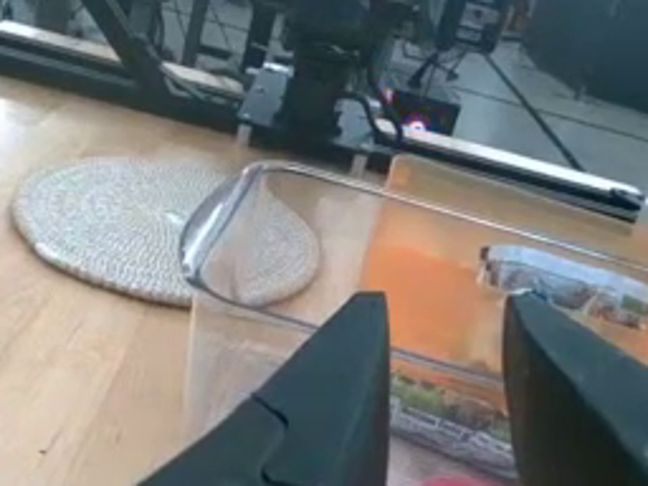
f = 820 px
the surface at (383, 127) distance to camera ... 29.8 inches.
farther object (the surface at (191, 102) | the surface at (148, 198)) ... The surface at (191, 102).
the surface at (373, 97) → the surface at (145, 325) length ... 14.8 inches.
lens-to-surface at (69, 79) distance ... 28.3 inches.
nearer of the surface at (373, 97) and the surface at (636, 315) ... The surface at (636, 315).
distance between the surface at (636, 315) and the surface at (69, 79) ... 20.6 inches.
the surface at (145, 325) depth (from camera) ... 16.6 inches.
